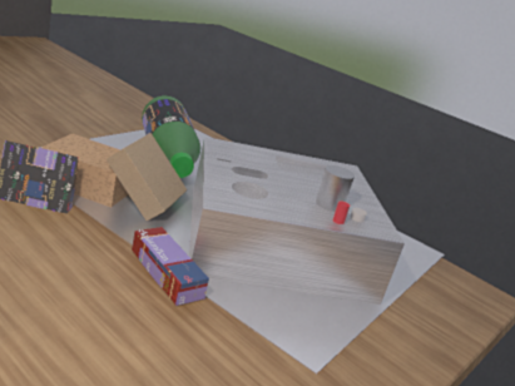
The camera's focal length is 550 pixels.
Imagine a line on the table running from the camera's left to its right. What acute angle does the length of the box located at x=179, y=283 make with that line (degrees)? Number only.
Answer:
53
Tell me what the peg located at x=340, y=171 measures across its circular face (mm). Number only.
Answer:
32
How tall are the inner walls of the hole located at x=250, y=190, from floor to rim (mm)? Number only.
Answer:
9
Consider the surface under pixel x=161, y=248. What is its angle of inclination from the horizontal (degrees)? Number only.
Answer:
1
